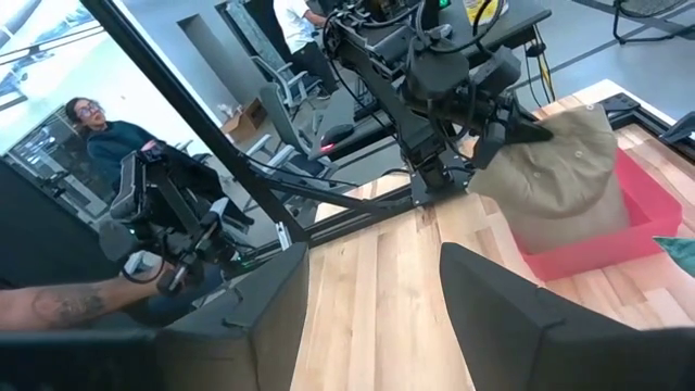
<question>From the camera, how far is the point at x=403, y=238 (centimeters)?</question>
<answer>73.9 centimeters</answer>
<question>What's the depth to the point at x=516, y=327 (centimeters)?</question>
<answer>6.9 centimeters</answer>
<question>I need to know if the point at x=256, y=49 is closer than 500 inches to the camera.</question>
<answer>Yep</answer>
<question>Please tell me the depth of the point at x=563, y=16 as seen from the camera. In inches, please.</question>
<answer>125.0 inches</answer>
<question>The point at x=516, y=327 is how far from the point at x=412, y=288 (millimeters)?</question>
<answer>582 millimeters</answer>
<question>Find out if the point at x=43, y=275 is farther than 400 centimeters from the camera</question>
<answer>Nope</answer>
